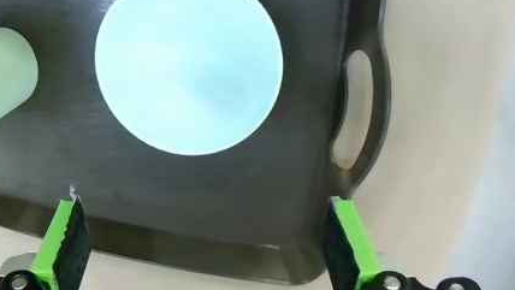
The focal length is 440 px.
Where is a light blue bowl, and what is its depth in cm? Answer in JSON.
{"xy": [190, 55], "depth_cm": 26.3}
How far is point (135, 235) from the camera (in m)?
0.35
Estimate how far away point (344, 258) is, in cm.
11.1
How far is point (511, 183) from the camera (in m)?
1.17
